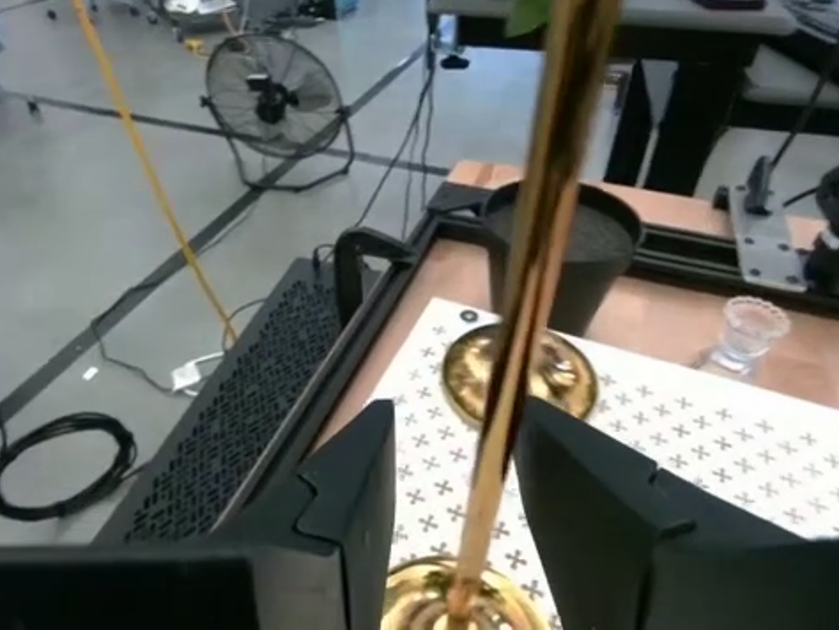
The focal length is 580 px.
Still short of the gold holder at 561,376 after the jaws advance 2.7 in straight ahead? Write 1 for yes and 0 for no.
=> 1
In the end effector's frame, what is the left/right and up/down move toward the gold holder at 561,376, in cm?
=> 5.9 cm to the right, 4.9 cm down
